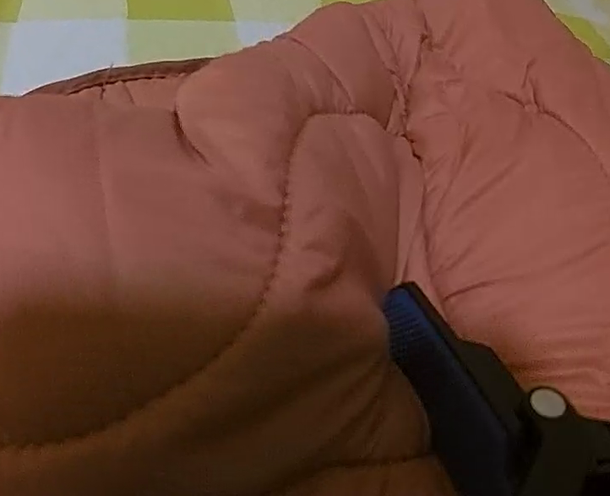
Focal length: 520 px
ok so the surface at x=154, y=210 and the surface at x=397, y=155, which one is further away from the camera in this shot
the surface at x=397, y=155
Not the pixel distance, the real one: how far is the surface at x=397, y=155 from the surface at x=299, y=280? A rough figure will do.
approx. 61 millimeters
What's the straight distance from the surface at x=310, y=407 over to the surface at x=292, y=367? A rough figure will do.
approx. 9 millimeters
